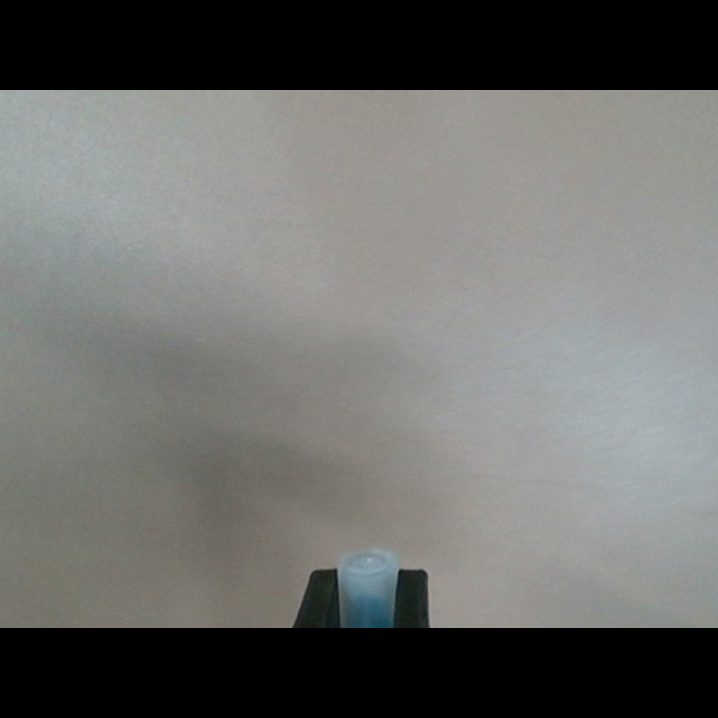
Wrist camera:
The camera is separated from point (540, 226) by 29.3 centimetres.
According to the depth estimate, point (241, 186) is 30.7 centimetres from the camera.
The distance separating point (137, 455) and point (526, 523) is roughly 19.2 centimetres.
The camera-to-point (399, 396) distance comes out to 29.8 centimetres.
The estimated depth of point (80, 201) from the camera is 31.4 centimetres.
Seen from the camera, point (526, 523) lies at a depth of 29.1 centimetres.
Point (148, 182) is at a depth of 31.1 centimetres.
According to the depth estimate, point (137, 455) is 30.9 centimetres from the camera.
